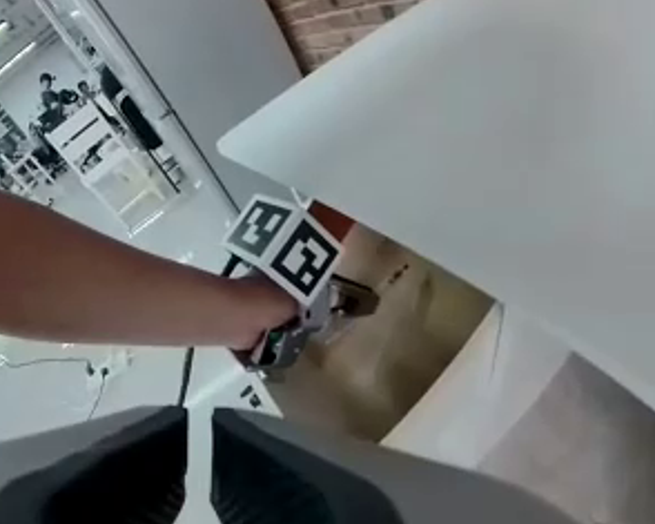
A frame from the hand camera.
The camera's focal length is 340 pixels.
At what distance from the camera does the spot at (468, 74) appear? It's about 29.8 cm away.
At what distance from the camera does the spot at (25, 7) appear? It's about 241.1 cm away.
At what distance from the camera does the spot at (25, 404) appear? It's about 120.8 cm away.
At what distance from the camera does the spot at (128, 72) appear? It's about 85.6 cm away.
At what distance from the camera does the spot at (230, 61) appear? It's about 100.7 cm away.
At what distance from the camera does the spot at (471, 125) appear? It's about 24.7 cm away.
